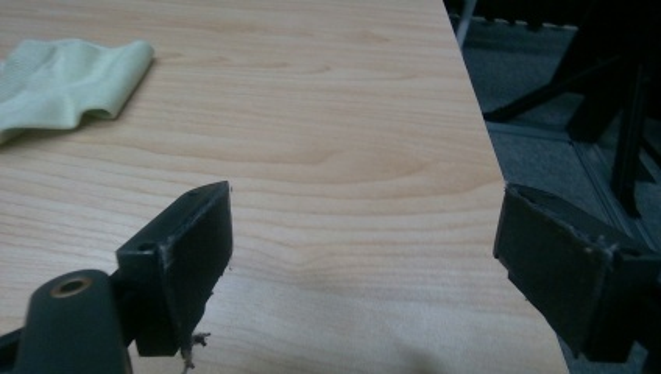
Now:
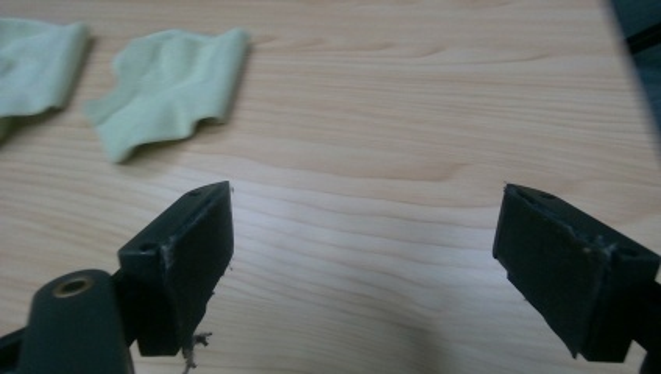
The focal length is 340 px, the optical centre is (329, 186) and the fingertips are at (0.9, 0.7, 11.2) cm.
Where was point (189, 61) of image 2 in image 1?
[86, 64]
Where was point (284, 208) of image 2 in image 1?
[166, 187]
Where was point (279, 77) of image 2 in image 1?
[179, 84]
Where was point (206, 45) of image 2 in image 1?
[107, 54]
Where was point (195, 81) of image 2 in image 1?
[90, 82]
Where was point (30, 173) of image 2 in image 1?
out of view
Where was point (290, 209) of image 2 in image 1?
[172, 188]
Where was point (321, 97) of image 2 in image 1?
[217, 100]
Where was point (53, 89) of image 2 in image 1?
out of view
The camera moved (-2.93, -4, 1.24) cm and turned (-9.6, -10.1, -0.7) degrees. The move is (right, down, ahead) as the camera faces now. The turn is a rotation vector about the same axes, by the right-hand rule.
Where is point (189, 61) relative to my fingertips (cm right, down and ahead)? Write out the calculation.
Same point in image 1: (86, 64)
Lens distortion: small
Without the rotation = (86, 64) rotated by (9.6, 10.1, 0.7) degrees = (155, 9)
Disparity in y = 9 - 61 = -52 px
Pixels from centre = 9 - 186 = -177 px
Depth = (focal length * move down - pixels from centre * move ahead) / disparity = (340 * (-4) - (-177) * 1.24) / (-52) = (-1360 - (-219.48)) / (-52) = -1140.52 / (-52) = 21.9 cm
Right of the camera ~ -9.1 cm
Down from the camera ~ -8.2 cm
From the fingertips = (right, down, depth) - fingertips = (-9.1, -8.2, 21.9) - (0.9, 0.7, 11.2) = (-10.0, -8.9, 10.7) cm
If I closed now, would that point be between the fingertips? no
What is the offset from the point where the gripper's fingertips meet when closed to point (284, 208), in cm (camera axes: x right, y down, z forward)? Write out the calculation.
Same point in image 1: (166, 187)
Lens distortion: small
Without the rotation = (166, 187) rotated by (9.6, 10.1, 0.7) degrees = (233, 130)
Disparity in y = 130 - 208 = -78 px
Pixels from centre = 130 - 186 = -56 px
Depth = (focal length * move down - pixels from centre * move ahead) / disparity = (340 * (-4) - (-56) * 1.24) / (-78) = (-1360 - (-69.44)) / (-78) = -1290.56 / (-78) = 16.5 cm
Right of the camera = (x - centre x) * depth / focal length = (284 - 329) * 16.5 / 340 = -2.2 cm
Down from the camera = (y - centre y) * depth / focal length = (208 - 186) * 16.5 / 340 = 1.1 cm
From the fingertips = (right, down, depth) - fingertips = (-2.2, 1.1, 16.5) - (0.9, 0.7, 11.2) = (-3.1, 0.4, 5.3) cm
If I closed now, would that point be between the fingertips? no
